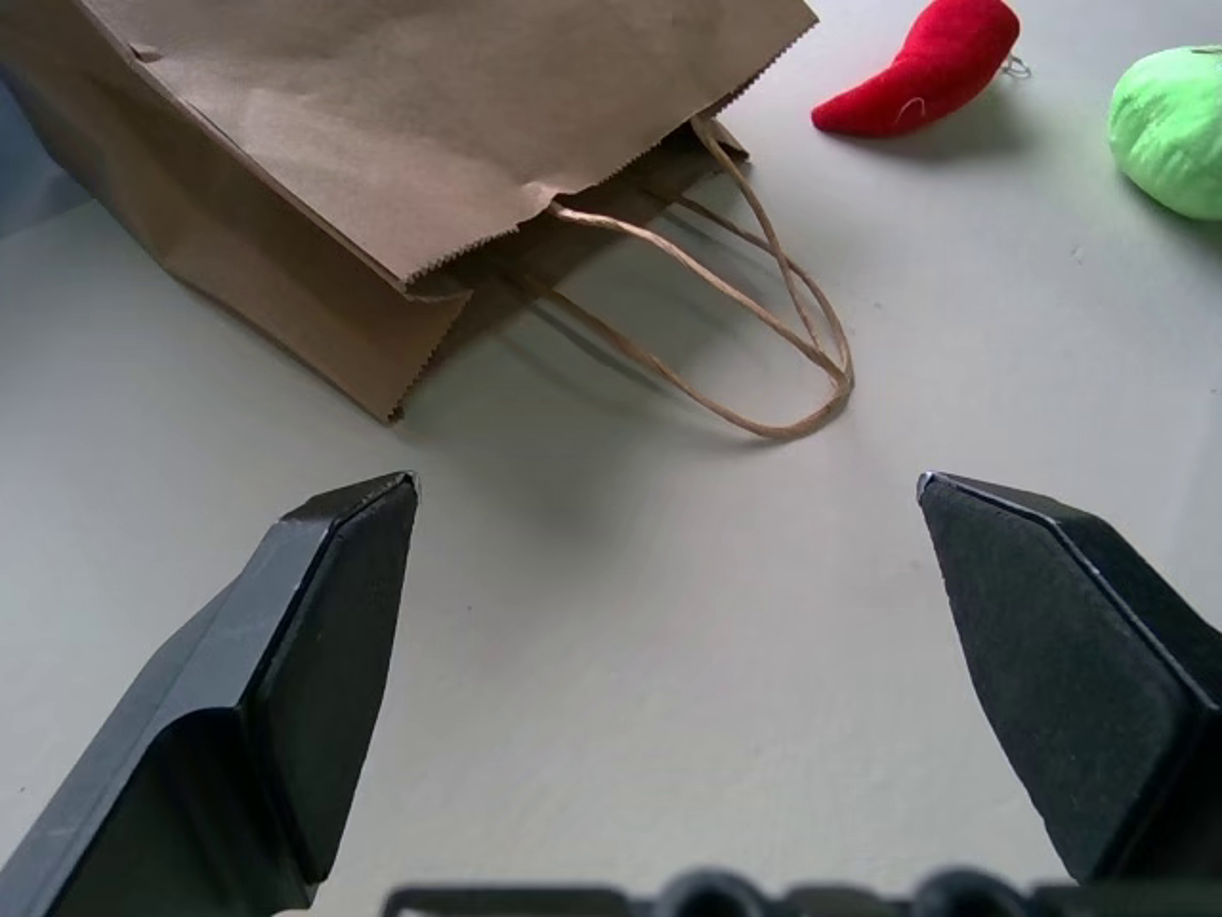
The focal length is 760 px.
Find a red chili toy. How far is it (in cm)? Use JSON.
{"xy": [961, 39], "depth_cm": 31.6}
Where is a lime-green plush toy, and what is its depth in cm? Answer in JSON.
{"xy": [1165, 128], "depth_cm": 30.6}
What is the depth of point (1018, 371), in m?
0.267
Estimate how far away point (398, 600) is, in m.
0.095
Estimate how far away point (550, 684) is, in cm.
18.5
